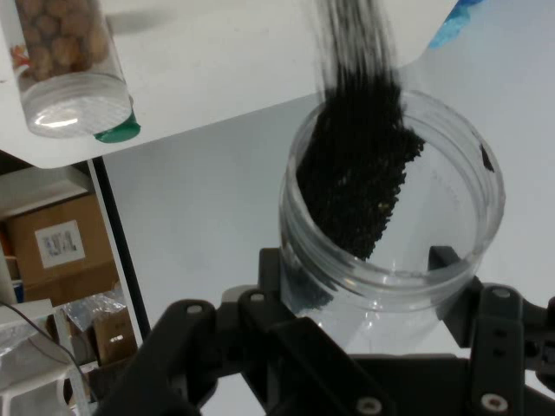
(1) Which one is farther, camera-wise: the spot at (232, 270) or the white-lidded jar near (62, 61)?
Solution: spot at (232, 270)
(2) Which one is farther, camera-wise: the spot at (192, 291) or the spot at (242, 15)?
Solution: spot at (192, 291)
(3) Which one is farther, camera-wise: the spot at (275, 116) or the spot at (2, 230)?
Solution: spot at (2, 230)
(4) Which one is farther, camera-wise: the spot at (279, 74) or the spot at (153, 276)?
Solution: spot at (153, 276)
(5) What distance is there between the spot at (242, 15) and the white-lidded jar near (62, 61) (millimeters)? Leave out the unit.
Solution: 242
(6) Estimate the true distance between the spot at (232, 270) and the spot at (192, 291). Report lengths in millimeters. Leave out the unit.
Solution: 90
